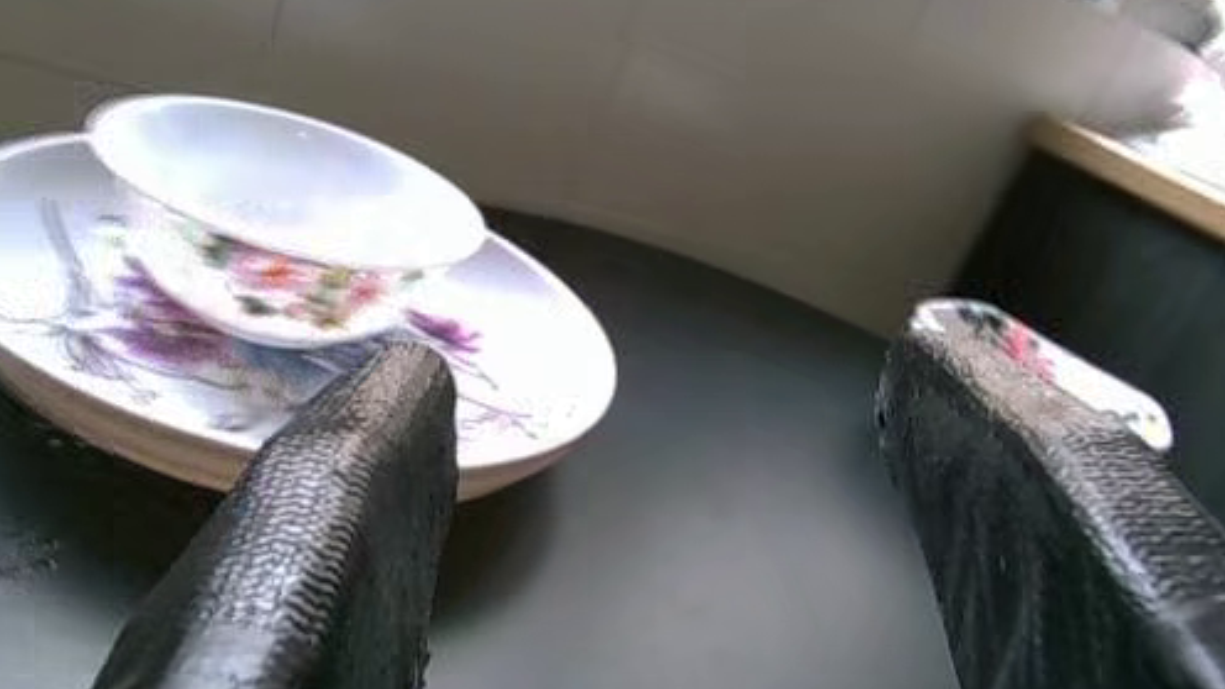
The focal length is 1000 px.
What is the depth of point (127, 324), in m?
0.313
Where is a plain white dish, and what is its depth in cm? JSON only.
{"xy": [287, 183], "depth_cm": 39.3}
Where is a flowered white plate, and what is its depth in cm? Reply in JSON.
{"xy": [20, 233], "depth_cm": 32.1}
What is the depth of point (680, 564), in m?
0.366
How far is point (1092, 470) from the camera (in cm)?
6.9
